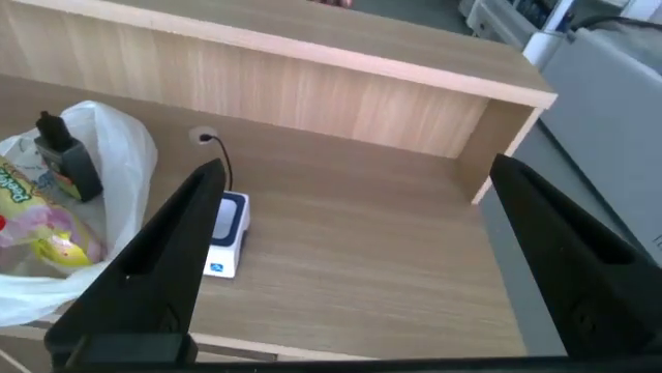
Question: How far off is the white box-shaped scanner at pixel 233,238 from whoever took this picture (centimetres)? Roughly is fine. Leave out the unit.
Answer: 45

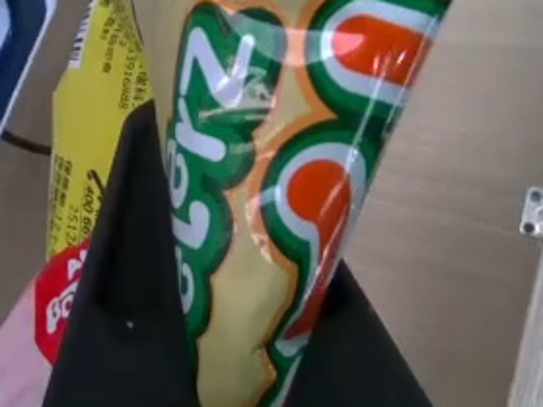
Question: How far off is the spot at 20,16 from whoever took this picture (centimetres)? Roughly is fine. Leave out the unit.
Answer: 21

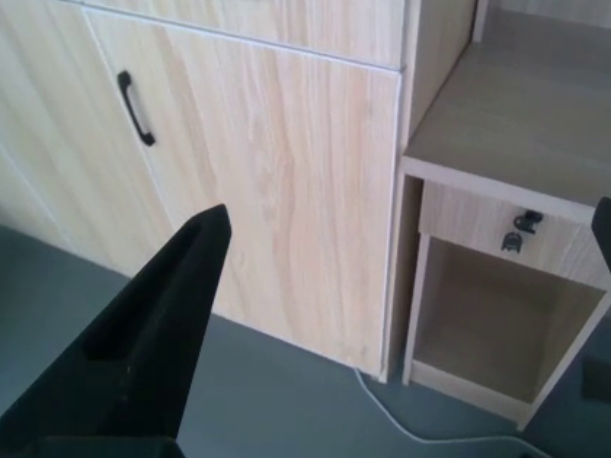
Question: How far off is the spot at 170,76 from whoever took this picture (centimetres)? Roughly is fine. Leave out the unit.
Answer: 69

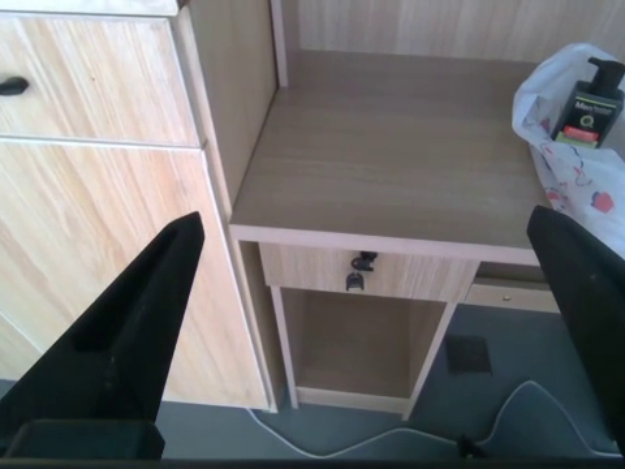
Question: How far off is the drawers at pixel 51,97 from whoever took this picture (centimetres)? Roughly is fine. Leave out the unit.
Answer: 41

